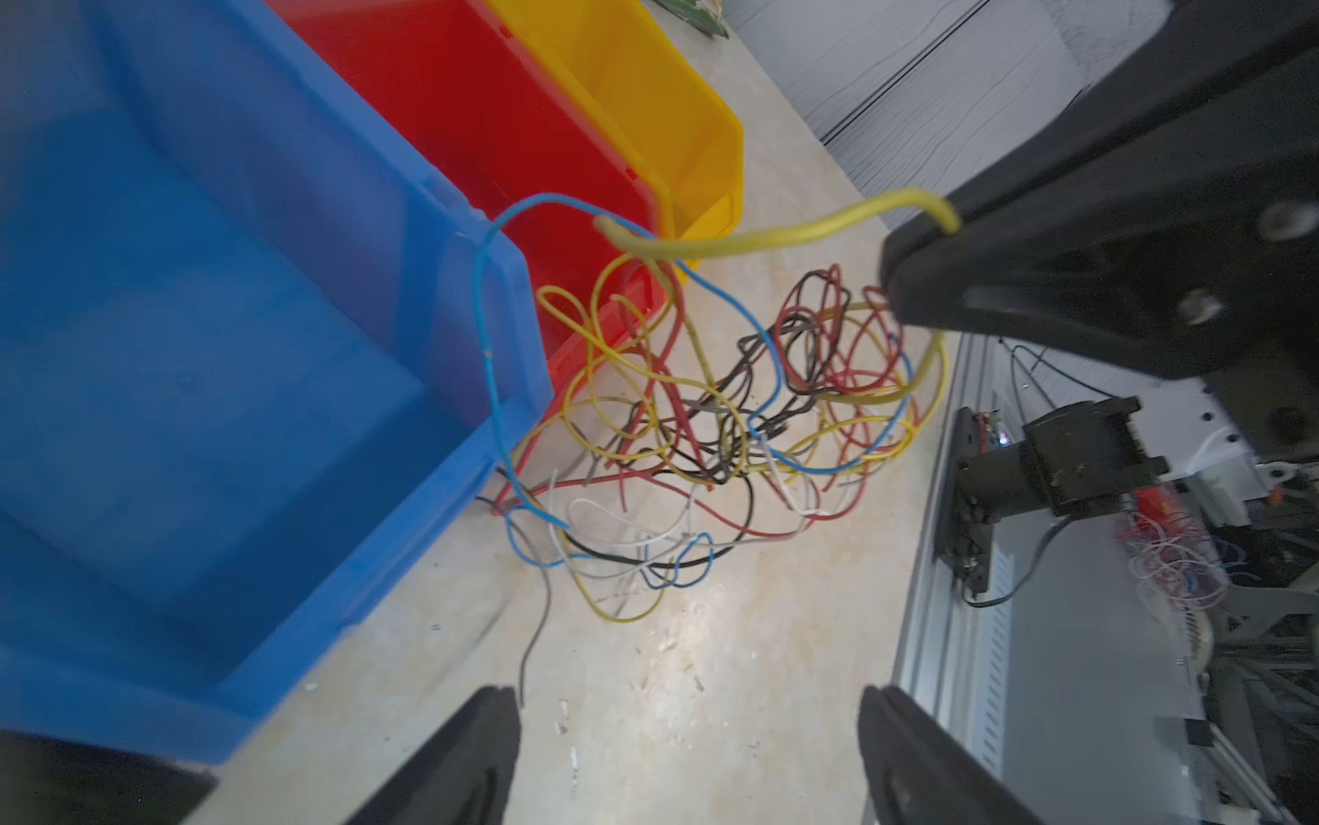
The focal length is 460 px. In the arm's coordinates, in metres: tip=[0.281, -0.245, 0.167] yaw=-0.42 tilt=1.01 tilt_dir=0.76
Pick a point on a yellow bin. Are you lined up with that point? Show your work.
Yellow bin: at (606, 53)
Spot straight below the gripper: (506, 681)
Gap right in the picture ≈ -0.002 m
Gap up in the picture ≈ 0.354 m
Picture right, in the arm's axes = (cos(yaw), sin(yaw)) = (cos(-0.42), sin(-0.42)) = (0.913, -0.408)
Picture up, in the arm's axes = (-sin(yaw), cos(yaw)) = (0.408, 0.913)
Move = gap right × picture right + gap up × picture up = -0.002 × (0.913, -0.408) + 0.354 × (0.408, 0.913) = (0.143, 0.324) m
New position = tip + move = (0.281, -0.245) + (0.143, 0.324) = (0.424, 0.079) m
Length of the move = √(0.143² + 0.324²) = 0.354 m
Lined up (within 0.02 m)? 0.354 ≥ 0.02, so no
